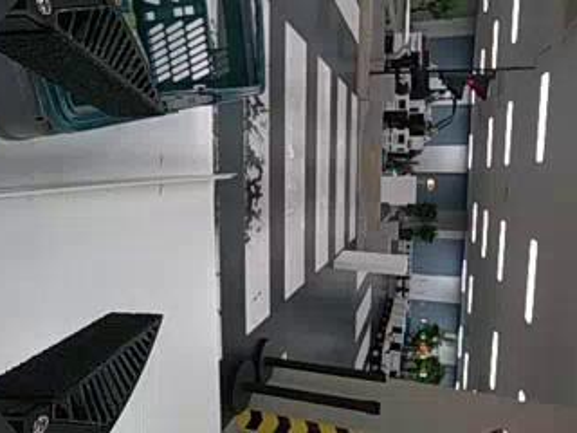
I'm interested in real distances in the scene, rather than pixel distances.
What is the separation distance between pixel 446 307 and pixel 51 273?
45.693ft

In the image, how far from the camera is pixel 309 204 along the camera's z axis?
12.586 feet

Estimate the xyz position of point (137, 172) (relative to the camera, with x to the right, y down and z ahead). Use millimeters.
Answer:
(-195, -58, 514)

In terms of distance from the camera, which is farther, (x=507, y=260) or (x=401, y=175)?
(x=401, y=175)

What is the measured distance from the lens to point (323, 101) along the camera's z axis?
4220 mm

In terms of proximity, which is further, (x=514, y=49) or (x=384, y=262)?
(x=514, y=49)

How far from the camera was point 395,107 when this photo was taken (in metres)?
8.606

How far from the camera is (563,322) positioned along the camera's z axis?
4357mm

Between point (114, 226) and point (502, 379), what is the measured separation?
8327 mm

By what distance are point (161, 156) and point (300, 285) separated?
323.7cm

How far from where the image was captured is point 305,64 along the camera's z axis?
140.74 inches

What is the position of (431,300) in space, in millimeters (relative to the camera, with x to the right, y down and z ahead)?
(4849, 2835, 13029)

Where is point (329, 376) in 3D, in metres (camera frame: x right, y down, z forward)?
(0.314, 1.224, 2.983)

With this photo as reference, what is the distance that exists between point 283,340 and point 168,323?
2884 mm

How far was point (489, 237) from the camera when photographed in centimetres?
914.9

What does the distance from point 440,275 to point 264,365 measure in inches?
449.16

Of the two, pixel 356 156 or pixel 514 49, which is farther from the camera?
pixel 514 49

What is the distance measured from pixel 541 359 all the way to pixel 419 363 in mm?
4883

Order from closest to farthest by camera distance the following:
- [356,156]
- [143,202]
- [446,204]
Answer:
[143,202] → [356,156] → [446,204]

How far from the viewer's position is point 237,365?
98.27 inches

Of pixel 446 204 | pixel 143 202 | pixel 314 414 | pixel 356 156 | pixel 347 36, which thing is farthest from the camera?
pixel 446 204

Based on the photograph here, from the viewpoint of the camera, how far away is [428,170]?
12.721m

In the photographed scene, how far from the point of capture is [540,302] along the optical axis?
5.207m
